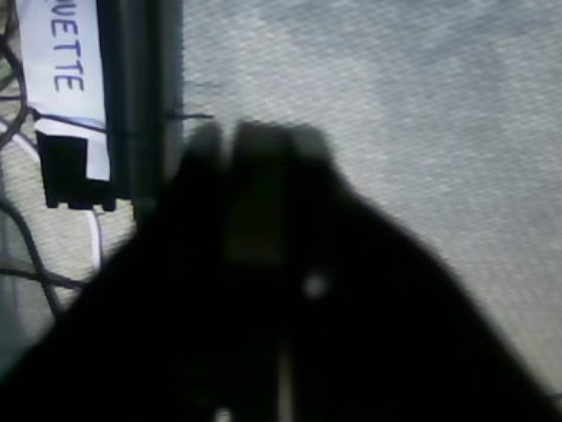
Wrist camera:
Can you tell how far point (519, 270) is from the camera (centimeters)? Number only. 66.0
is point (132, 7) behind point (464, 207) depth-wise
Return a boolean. false
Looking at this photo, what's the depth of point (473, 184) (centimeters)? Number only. 61.5
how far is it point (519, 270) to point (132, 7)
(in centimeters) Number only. 37.3
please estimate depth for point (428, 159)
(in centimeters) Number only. 60.5
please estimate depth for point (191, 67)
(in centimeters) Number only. 56.6
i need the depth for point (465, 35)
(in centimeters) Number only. 55.1
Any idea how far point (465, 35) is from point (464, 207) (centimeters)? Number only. 14.1
